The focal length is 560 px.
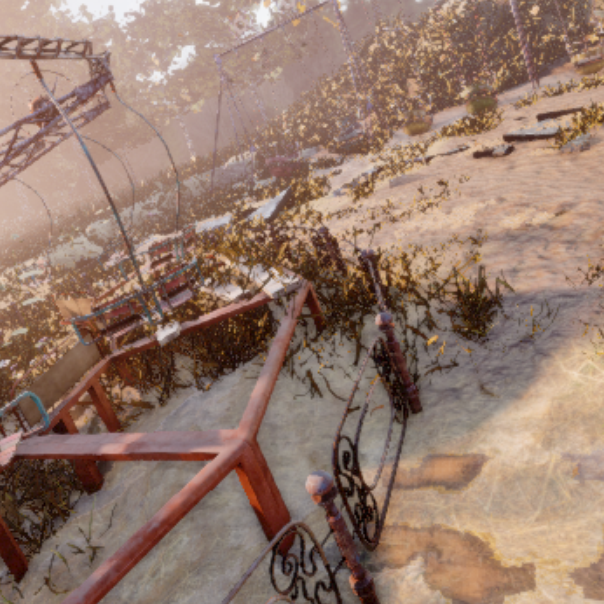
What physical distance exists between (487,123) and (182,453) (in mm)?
15678

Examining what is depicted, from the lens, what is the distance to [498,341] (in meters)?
5.42

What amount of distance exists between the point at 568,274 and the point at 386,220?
477cm

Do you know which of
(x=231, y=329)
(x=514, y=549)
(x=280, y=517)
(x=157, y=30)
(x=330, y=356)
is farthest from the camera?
(x=157, y=30)

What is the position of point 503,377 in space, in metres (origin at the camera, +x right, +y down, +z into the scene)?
(1.74, 0.64, 5.19)

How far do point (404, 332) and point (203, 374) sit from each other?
266 centimetres

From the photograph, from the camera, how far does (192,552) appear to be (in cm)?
457

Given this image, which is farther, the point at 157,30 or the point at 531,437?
the point at 157,30

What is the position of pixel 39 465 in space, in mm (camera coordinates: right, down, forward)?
(-3359, 2051, 7024)

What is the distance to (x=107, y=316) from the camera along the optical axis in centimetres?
508

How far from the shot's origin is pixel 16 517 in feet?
19.2

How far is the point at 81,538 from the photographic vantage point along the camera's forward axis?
217 inches

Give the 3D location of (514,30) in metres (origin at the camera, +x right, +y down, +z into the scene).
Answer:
(9.24, -12.03, 24.57)

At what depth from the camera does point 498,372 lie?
5.27 meters

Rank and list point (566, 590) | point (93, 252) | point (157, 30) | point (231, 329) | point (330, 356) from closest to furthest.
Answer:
point (566, 590) < point (330, 356) < point (231, 329) < point (93, 252) < point (157, 30)

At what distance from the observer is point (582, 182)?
9.51 metres

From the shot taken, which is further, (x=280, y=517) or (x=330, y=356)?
(x=330, y=356)

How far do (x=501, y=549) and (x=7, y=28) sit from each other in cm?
6359

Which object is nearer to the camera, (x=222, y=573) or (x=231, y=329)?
(x=222, y=573)

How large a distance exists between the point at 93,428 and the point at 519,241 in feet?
19.9

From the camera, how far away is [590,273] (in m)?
5.99

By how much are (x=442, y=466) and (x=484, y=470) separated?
32 cm

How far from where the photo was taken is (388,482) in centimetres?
459
